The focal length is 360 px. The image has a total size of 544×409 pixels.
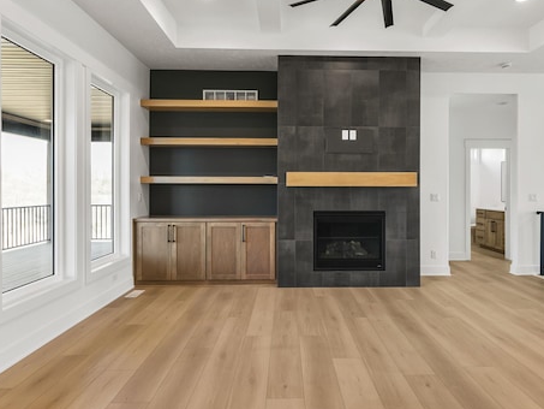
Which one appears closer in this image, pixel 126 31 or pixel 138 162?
pixel 126 31

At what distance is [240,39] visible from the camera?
4340 mm

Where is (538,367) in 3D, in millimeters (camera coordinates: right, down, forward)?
(1873, 1138, 2480)

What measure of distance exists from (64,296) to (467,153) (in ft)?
21.6

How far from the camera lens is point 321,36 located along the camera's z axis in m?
4.34

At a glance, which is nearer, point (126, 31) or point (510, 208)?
point (126, 31)

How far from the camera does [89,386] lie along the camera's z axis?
7.85 ft

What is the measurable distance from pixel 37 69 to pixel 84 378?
2.62m

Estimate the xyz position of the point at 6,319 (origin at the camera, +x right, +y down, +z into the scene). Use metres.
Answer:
(-1.85, 0.80, 2.66)

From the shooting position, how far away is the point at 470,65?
4.78 m

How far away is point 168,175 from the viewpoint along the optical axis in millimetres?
5403

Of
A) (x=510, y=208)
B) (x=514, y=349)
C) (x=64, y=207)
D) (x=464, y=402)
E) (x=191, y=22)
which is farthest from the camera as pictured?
(x=510, y=208)

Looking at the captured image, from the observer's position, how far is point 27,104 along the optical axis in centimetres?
326

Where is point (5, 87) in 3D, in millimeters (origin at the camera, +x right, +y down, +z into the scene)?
(-2055, -912, 2869)

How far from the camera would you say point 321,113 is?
459cm

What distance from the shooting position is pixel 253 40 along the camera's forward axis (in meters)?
4.34

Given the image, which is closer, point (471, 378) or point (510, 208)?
point (471, 378)

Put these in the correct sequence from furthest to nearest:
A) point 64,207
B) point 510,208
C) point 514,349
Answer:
point 510,208, point 64,207, point 514,349

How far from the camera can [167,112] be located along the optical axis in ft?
17.6

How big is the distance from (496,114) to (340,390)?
638 cm

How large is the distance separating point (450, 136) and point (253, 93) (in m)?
3.89

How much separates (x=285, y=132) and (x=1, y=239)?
308cm

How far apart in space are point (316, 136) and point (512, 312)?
9.55 ft
